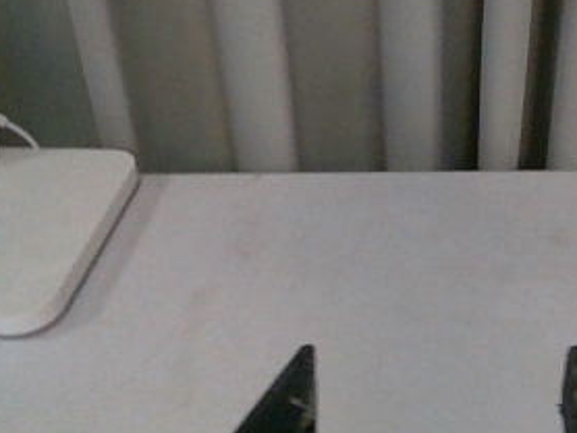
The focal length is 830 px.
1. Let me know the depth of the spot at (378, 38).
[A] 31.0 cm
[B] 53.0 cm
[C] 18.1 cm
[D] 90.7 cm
B
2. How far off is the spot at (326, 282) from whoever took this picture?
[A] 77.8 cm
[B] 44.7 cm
B
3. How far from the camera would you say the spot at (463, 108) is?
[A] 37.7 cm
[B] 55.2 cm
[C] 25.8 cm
B
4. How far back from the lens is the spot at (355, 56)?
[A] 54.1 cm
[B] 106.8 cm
A
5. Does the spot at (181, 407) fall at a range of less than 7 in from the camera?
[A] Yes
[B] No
B
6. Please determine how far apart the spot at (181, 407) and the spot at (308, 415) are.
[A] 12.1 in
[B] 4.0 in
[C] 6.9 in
A
